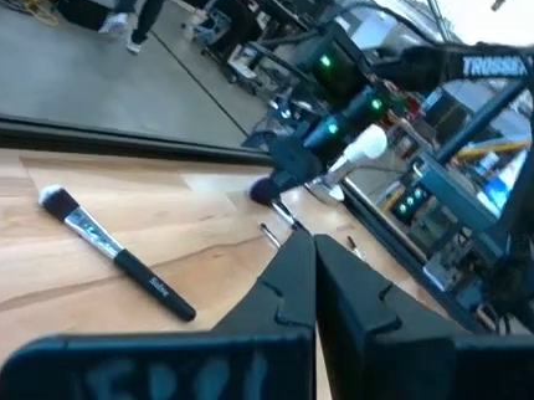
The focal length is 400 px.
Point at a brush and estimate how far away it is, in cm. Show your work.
Location: (60, 205)
Edges: (44, 189), (186, 321)
Apparent span = sqrt((186 - 44)**2 + (321 - 189)**2) = 194 px
Real span ~ 12.4 cm
Distance = focal length * real span / apparent span = 400 * 12.4 / 194 = 25.6 cm
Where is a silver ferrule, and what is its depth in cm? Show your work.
Location: (80, 220)
Edges: (71, 213), (117, 253)
Apparent span = sqrt((117 - 71)**2 + (253 - 213)**2) = 61 px
Real span ~ 4.0 cm
Distance = focal length * real span / apparent span = 400 * 4.0 / 61 = 26.2 cm
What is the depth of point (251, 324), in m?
0.06
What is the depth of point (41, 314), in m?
0.20
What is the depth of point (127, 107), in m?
2.04
